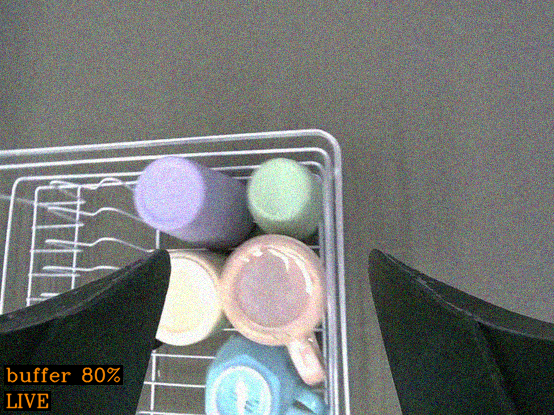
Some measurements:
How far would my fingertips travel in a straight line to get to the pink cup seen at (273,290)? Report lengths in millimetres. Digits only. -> 117
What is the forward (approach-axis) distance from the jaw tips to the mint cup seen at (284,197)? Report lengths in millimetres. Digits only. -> 106
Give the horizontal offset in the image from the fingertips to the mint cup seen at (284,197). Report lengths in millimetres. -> 10 right
